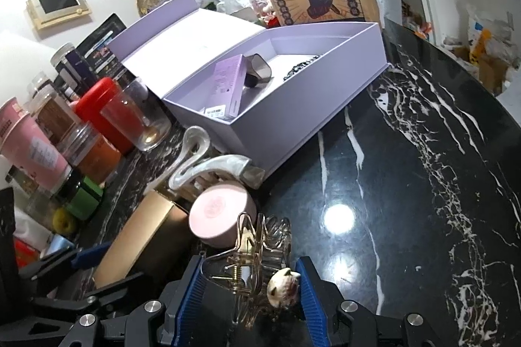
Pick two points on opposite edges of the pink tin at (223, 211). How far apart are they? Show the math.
Actual size ~ 4.7 cm
Opposite edges: (201, 239), (243, 187)
Apparent size = sqrt((243 - 201)**2 + (239 - 187)**2) = 67 px
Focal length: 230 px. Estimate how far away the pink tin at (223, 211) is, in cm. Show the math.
Depth = focal length * actual size / apparent size = 230 * 4.7 / 67 = 16.1 cm
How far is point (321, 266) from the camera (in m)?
0.13
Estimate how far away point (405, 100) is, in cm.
17.0
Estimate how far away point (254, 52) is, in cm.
34.1
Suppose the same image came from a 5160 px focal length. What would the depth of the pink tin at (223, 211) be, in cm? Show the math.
Depth = focal length * actual size / apparent size = 5160 * 4.7 / 67 = 362.0 cm
